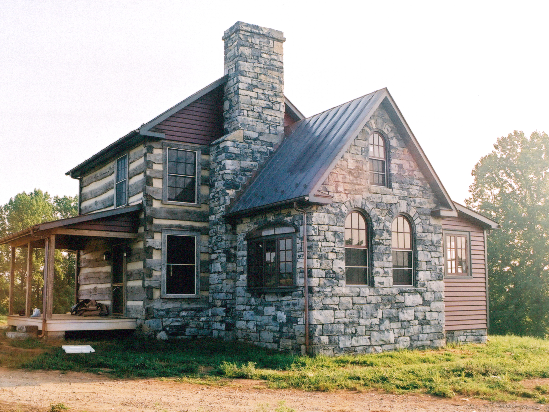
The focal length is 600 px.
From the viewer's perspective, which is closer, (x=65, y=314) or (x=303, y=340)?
(x=303, y=340)

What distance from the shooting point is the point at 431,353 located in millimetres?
15008

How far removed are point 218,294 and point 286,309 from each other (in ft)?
10.3

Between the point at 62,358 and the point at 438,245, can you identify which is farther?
the point at 438,245

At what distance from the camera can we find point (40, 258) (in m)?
48.5

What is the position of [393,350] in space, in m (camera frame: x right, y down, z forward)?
(2.97, 3.60, 15.02)

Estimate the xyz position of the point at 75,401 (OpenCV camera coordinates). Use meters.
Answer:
(-2.83, 2.78, 8.59)

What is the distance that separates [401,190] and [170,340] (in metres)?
7.38

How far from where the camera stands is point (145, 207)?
16703mm

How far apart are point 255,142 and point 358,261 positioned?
4912mm

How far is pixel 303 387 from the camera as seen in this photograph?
10219 mm

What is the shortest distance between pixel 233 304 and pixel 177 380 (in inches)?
233

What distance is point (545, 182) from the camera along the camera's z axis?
116ft

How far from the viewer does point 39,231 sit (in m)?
15.8

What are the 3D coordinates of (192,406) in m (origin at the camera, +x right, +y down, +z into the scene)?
(-1.16, 2.81, 8.48)

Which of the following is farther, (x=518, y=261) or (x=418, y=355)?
(x=518, y=261)

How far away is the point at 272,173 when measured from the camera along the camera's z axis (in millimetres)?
16359

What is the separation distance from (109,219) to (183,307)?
3.19 meters

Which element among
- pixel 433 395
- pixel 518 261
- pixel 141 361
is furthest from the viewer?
pixel 518 261

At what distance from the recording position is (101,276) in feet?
64.2

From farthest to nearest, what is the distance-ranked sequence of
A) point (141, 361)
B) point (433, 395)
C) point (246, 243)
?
point (246, 243)
point (141, 361)
point (433, 395)

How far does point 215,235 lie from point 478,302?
857cm

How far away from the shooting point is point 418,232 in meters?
16.2
